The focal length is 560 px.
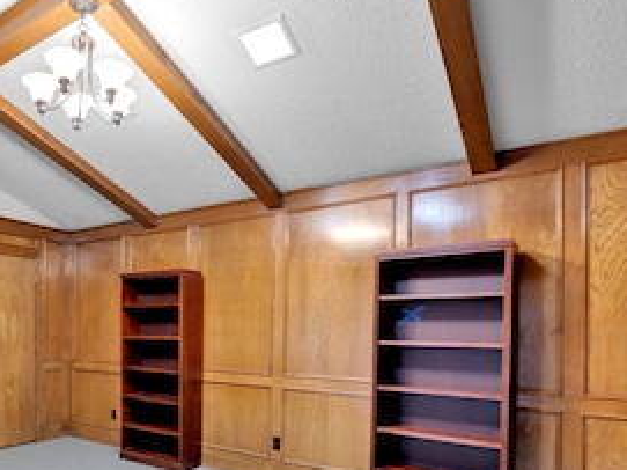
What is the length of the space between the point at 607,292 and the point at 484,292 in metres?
0.63

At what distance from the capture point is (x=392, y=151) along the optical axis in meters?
4.19

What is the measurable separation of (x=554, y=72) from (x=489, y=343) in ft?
4.84

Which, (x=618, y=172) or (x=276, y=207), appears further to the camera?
(x=276, y=207)

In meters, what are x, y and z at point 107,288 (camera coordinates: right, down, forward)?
(-2.18, 0.54, 5.62)

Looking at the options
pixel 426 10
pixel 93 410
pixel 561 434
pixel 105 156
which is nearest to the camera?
pixel 426 10

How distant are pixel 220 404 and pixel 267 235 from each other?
1530mm

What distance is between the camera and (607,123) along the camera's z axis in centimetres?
388

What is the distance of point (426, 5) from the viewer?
3.05 metres

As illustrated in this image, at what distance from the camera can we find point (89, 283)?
5751mm

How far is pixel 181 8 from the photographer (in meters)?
3.04

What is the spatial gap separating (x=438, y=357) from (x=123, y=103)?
8.72 ft

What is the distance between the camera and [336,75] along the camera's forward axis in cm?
351

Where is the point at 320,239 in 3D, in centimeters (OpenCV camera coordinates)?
(-1, 6, 466)

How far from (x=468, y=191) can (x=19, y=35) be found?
2946mm

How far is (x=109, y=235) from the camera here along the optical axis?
565 cm

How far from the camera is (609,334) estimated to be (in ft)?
12.4

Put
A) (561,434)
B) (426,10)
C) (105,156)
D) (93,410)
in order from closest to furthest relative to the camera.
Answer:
(426,10), (561,434), (105,156), (93,410)

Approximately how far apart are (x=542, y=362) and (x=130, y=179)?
331 cm

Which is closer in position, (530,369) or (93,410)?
(530,369)

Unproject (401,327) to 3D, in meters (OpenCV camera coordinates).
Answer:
(0.55, 0.68, 4.28)

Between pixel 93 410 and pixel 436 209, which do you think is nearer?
pixel 436 209

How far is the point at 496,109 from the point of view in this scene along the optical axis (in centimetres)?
377
